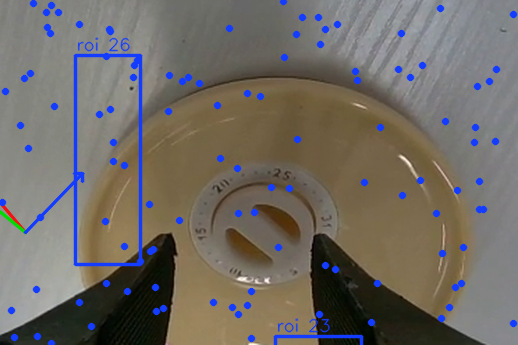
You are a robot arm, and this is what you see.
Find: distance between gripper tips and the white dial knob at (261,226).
Around 10 millimeters
